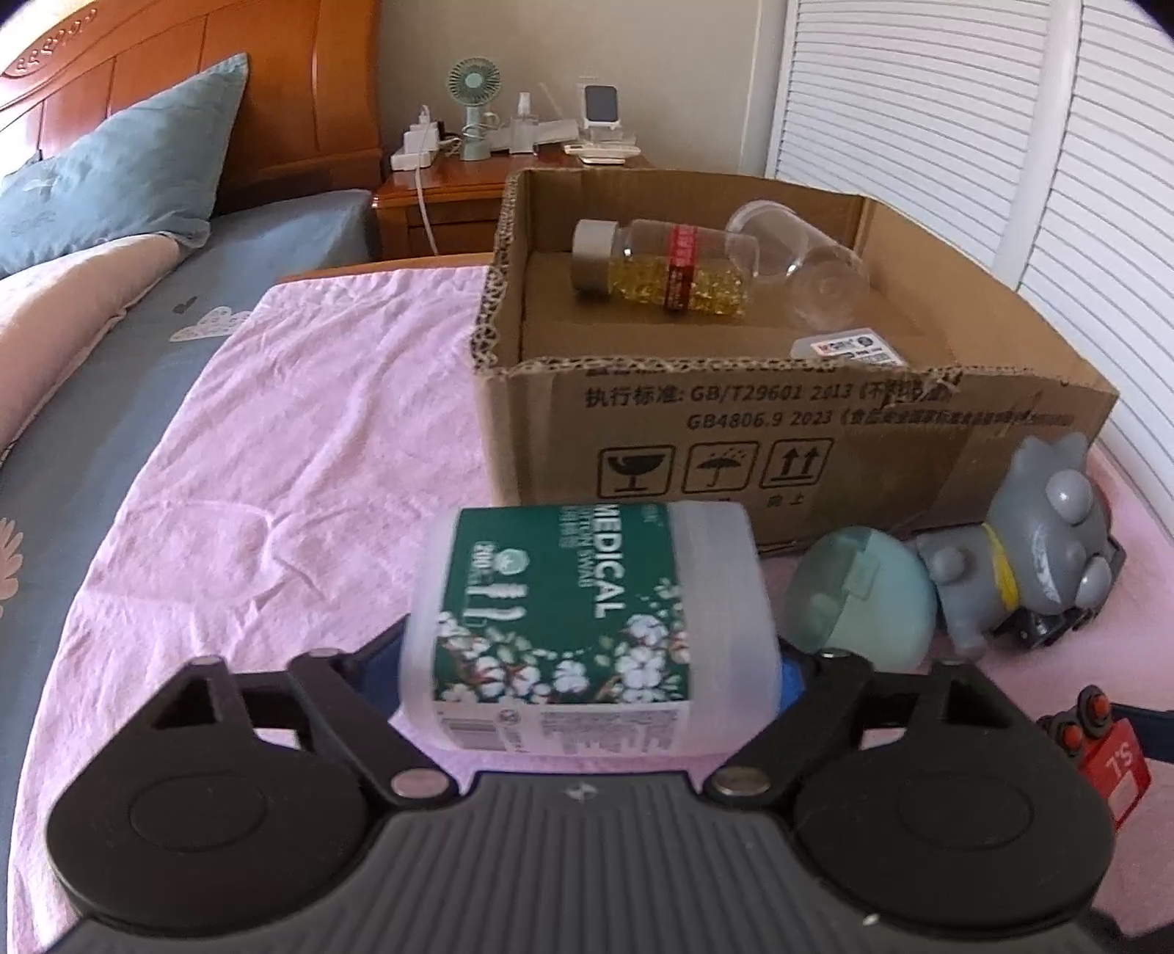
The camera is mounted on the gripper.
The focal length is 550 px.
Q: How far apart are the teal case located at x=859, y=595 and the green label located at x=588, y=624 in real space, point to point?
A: 8.8 cm.
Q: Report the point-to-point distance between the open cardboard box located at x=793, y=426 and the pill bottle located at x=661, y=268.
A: 14.4 cm.
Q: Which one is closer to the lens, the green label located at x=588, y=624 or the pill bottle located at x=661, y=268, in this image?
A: The green label.
